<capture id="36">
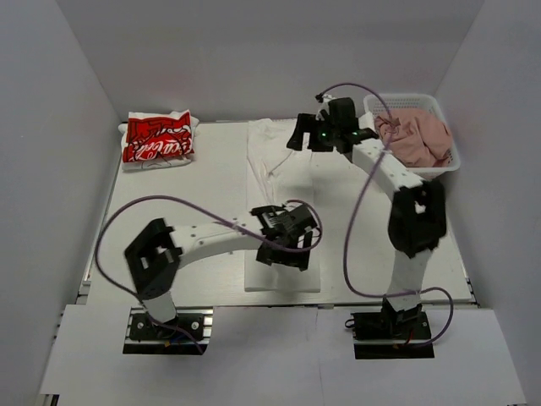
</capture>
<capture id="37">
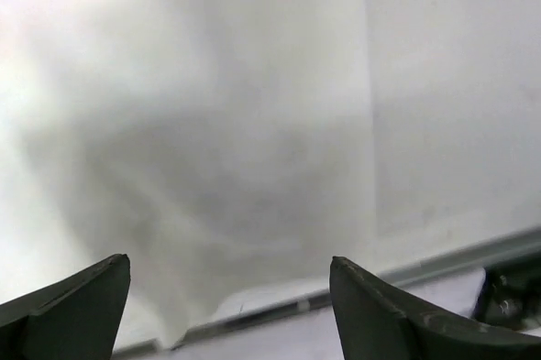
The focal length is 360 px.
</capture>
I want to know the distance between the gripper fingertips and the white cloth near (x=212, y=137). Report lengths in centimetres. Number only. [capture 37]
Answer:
5.5
